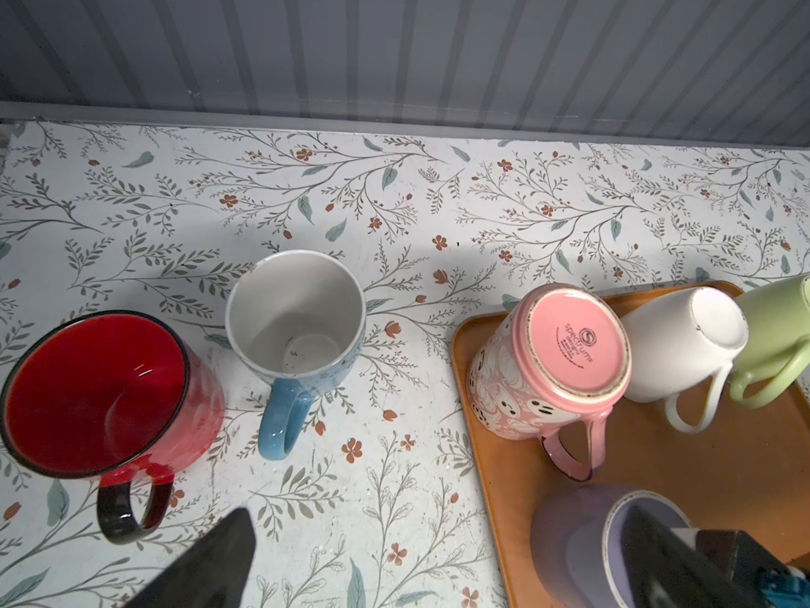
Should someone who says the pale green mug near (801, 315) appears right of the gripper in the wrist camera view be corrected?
No.
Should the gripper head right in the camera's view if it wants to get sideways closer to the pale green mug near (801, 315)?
Yes.
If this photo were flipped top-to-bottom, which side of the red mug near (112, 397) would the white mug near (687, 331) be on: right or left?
Right.
